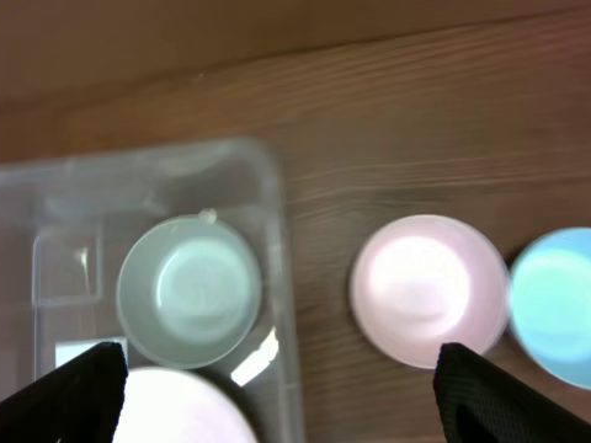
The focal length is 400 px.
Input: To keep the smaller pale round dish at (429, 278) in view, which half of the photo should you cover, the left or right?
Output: Left.
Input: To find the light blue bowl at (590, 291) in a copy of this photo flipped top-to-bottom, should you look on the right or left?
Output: Right.
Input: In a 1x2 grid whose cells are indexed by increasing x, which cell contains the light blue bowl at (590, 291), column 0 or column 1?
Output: Column 1.
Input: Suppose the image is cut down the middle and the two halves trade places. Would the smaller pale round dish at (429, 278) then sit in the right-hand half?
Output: No.
